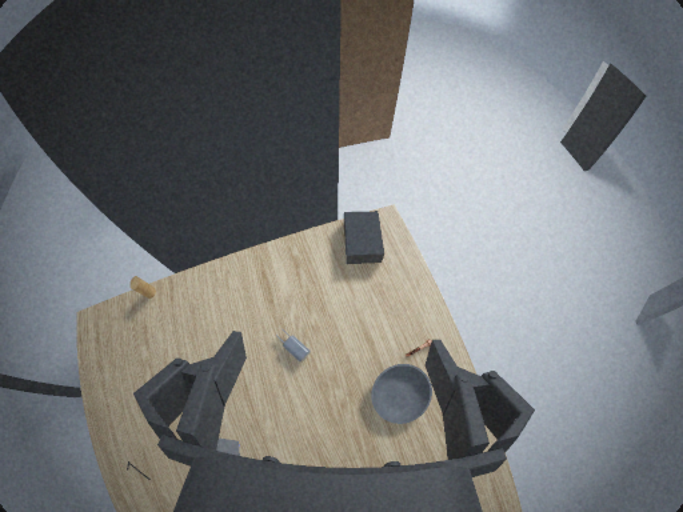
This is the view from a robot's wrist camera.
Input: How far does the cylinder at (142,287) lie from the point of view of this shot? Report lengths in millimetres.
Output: 361 mm
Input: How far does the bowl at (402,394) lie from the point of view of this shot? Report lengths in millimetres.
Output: 341 mm
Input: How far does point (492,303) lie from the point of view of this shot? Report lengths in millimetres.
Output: 1115 mm
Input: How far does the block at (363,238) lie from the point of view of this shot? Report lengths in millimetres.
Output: 416 mm
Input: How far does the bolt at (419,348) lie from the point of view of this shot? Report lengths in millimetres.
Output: 366 mm
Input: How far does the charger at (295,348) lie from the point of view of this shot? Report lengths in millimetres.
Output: 351 mm
